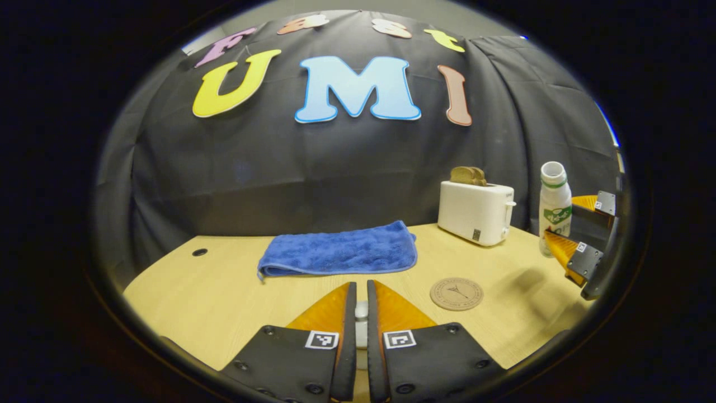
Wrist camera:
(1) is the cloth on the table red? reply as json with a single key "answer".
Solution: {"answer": "no"}
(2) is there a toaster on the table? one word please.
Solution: yes
(3) How far away does the spot at pixel [264, 245] sit from the point where this was shot, in millimetres? A rough figure will do. Just the number.
Solution: 476
(4) Measure the straight-line distance from the spot at pixel [264, 245] to the spot at [362, 311]. Answer in millimetres. A rough figure will do. Just the number.
Solution: 484
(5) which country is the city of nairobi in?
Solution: kenya
(6) please estimate depth for the spot at [362, 311]
Answer in millimetres. A rough figure will do. Just the number.
Solution: 94
(7) The spot at pixel [366, 187] — depth, in millimetres? A rough figure will do. Just the number.
Solution: 540
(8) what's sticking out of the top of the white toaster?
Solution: slices of bread
